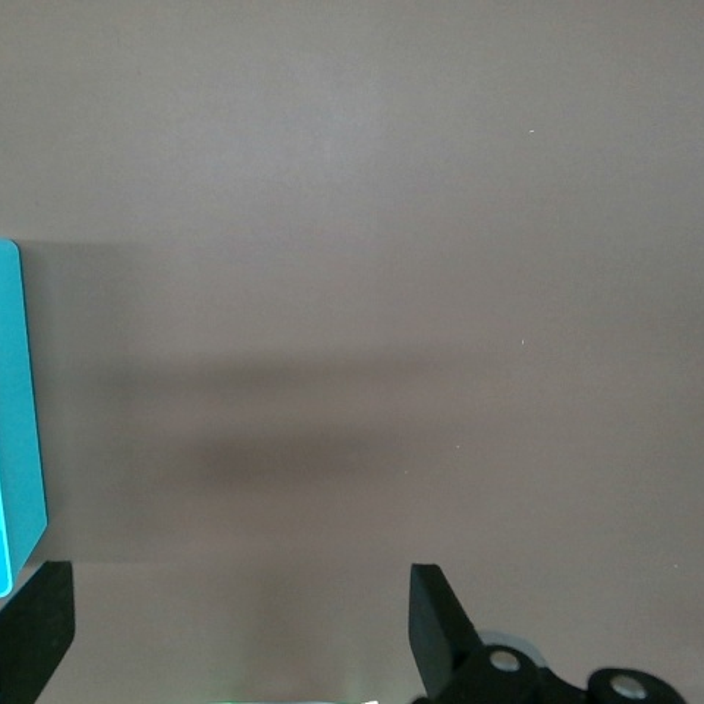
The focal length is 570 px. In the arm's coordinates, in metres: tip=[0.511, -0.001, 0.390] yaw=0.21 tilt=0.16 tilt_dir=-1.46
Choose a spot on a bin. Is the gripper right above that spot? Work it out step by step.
Bin: at (13, 398)
Spot straight below the gripper: (275, 324)
Offset right in the picture ≈ -0.234 m
Offset up in the picture ≈ -0.053 m
Picture right, in the arm's axes = (cos(yaw), sin(yaw)) = (cos(0.21), sin(0.21)) = (0.978, 0.208)
Picture up, in the arm's axes = (-sin(yaw), cos(yaw)) = (-0.208, 0.978)
Move = offset right * picture right + offset up * picture up = -0.234 * (0.978, 0.208) + (-0.053) * (-0.208, 0.978) = (-0.218, -0.101) m
Goal = tip + move = (0.511, -0.001) + (-0.218, -0.101) = (0.293, -0.102) m
Distance to move = sqrt((-0.218)^2 + (-0.101)^2) = 0.240 m
Lined up (within 0.02 m)? 0.240 >= 0.02, so no
